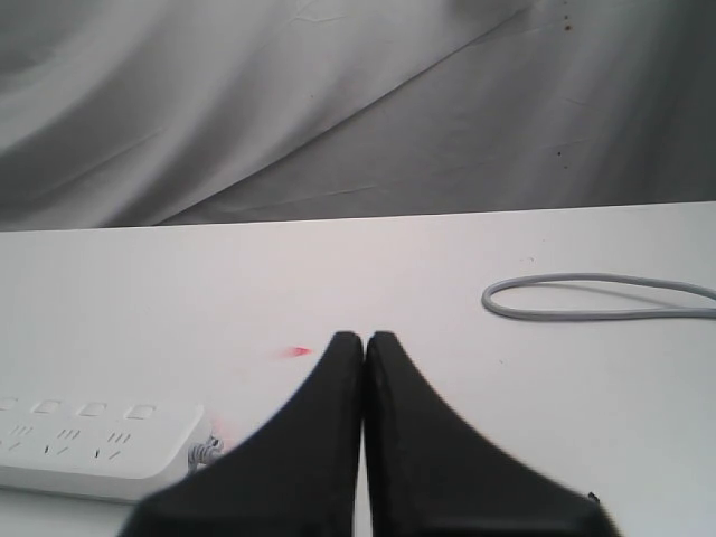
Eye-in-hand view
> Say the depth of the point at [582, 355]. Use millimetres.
around 414 mm
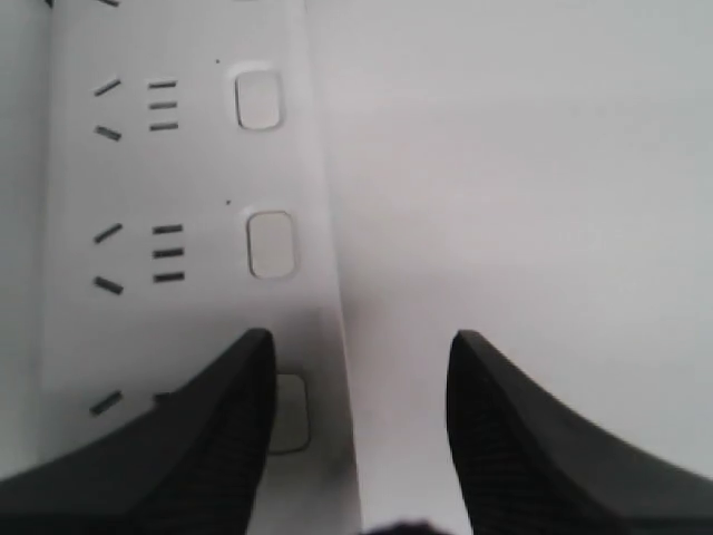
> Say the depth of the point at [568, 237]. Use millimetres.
around 173 mm
